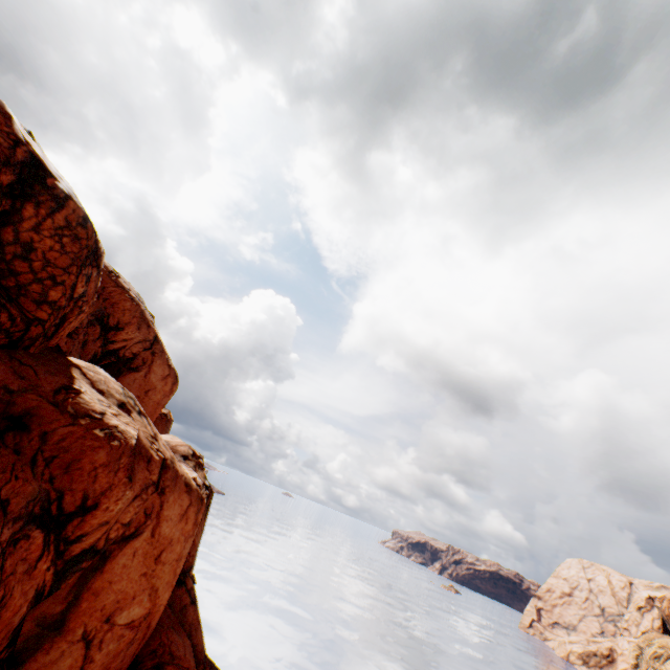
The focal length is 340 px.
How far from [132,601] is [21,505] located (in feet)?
33.7

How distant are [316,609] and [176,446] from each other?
41.0 meters

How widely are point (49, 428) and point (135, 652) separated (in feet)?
47.4

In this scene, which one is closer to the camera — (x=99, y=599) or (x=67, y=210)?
(x=67, y=210)

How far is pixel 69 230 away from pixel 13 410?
679 centimetres

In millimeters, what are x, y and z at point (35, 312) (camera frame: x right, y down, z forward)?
(-10863, -815, 12133)

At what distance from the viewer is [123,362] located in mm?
27469

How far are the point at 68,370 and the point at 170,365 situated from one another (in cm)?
1934

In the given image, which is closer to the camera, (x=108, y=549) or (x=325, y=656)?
(x=108, y=549)

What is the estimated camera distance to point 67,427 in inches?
458

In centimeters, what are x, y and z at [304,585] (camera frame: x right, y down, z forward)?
(-591, 4795, 6406)

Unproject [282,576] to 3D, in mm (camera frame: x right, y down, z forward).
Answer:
(-10179, 46460, 64500)

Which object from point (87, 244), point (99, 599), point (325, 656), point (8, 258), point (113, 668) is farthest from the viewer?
point (325, 656)

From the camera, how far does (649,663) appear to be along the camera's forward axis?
7150cm

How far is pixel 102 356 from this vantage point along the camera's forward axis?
2381cm

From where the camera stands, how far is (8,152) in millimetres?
10289

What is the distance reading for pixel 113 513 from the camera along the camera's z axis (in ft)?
41.3

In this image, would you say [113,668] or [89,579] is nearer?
[89,579]

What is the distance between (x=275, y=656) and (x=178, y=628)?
21.1 meters

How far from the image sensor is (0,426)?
10336 mm

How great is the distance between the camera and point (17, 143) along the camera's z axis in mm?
10656

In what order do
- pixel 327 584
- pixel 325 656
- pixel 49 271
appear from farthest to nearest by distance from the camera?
pixel 327 584 > pixel 325 656 > pixel 49 271

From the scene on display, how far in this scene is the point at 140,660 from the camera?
1777 centimetres
